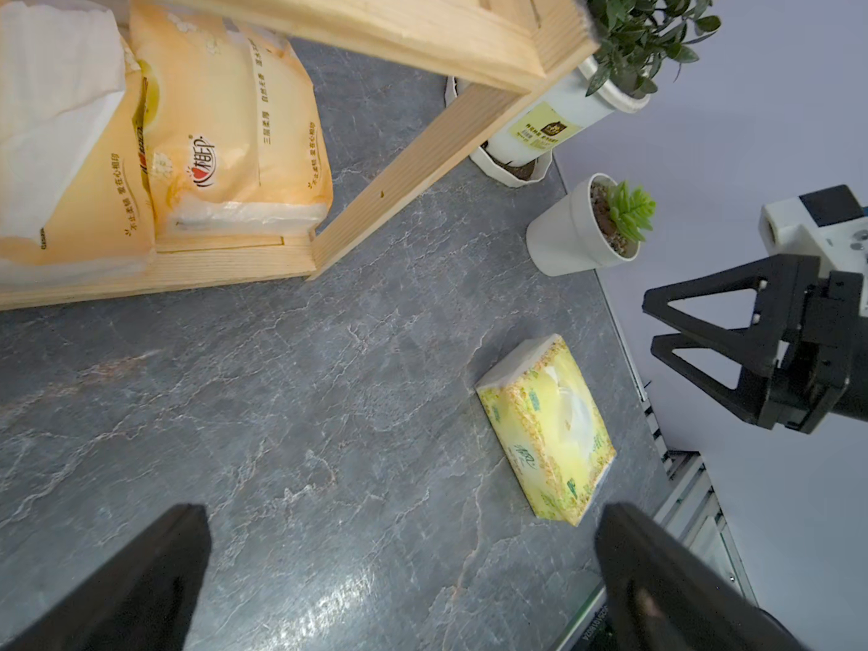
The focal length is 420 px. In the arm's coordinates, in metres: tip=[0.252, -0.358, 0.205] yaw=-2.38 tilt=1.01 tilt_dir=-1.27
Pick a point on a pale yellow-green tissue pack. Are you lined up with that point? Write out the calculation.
Pale yellow-green tissue pack: at (535, 396)
Spot straight below the gripper: (210, 495)
Offset right in the image ≈ 0.232 m
Offset up in the image ≈ 0.064 m
Image right, in the arm's axes = (cos(yaw), sin(yaw)) = (cos(-2.38), sin(-2.38)) = (-0.724, -0.690)
Image up, in the arm's axes = (-sin(yaw), cos(yaw)) = (0.690, -0.724)
Move = offset right × image right + offset up × image up = 0.232 × (-0.724, -0.690) + 0.064 × (0.690, -0.724) = (-0.124, -0.206) m
New position = tip + move = (0.252, -0.358) + (-0.124, -0.206) = (0.128, -0.564) m
Distance to move = √((-0.124)² + (-0.206)²) = 0.240 m
Lined up (within 0.02 m)? 0.240 ≥ 0.02, so no
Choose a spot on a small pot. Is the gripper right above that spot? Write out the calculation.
Small pot: at (568, 245)
Spot straight below the gripper: (210, 495)
Offset right in the image ≈ 0.302 m
Offset up in the image ≈ 0.211 m
Image right, in the arm's axes = (cos(yaw), sin(yaw)) = (cos(-2.38), sin(-2.38)) = (-0.724, -0.690)
Image up, in the arm's axes = (-sin(yaw), cos(yaw)) = (0.690, -0.724)
Move = offset right × image right + offset up × image up = 0.302 × (-0.724, -0.690) + 0.211 × (0.690, -0.724) = (-0.073, -0.361) m
New position = tip + move = (0.252, -0.358) + (-0.073, -0.361) = (0.179, -0.719) m
Distance to move = √((-0.073)² + (-0.361)²) = 0.368 m
Lined up (within 0.02 m)? 0.368 ≥ 0.02, so no
